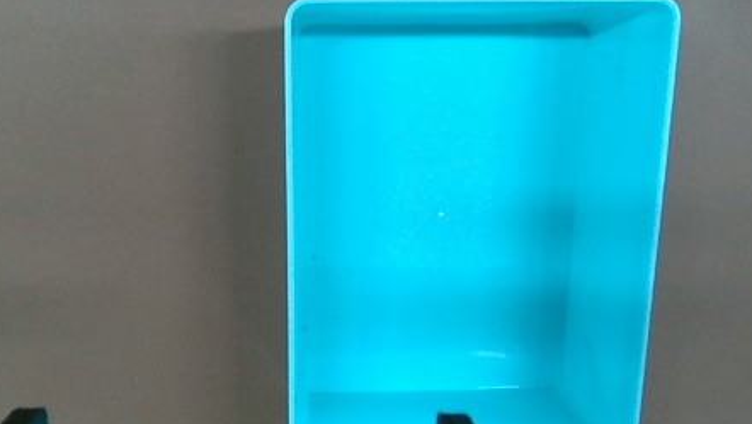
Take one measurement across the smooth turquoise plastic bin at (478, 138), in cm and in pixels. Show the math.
Actual span ≈ 25.6 cm
Opposite edges: (288, 237), (658, 234)
Span in pixels = sqrt((658 - 288)^2 + (237 - 234)^2) = 370 px
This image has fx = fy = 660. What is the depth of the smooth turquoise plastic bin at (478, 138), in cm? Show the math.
Depth = focal length * actual span / span in pixels = 660 * 25.6 / 370 = 45.7 cm
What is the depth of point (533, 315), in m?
0.53
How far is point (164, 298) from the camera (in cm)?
52.4
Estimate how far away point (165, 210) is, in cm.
51.1
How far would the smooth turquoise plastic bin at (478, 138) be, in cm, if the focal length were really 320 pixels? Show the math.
Depth = focal length * actual span / span in pixels = 320 * 25.6 / 370 = 22.1 cm
